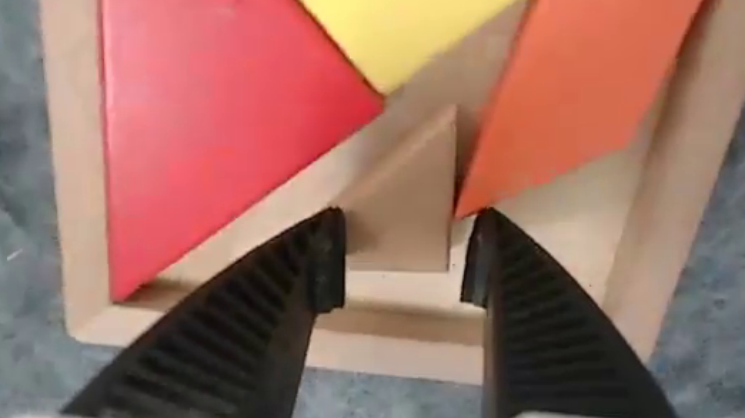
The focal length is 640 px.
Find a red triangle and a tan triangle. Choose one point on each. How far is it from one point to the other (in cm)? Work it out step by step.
Red triangle: pixel (203, 72), depth: about 11.1 cm
Tan triangle: pixel (410, 191), depth: about 12.3 cm
Difference in the image plane: about 4.2 cm
Depth difference = 12.3 - 11.1 = 1.2 cm
Total distance = sqrt(difference in the image plane^2 + depth difference^2) = sqrt(4.2^2 + 1.2^2) = 4.4 cm
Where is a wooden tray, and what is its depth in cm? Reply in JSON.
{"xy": [74, 72], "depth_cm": 11.2}
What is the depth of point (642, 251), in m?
0.127
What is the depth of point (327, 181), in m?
0.127
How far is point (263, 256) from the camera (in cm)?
10.8
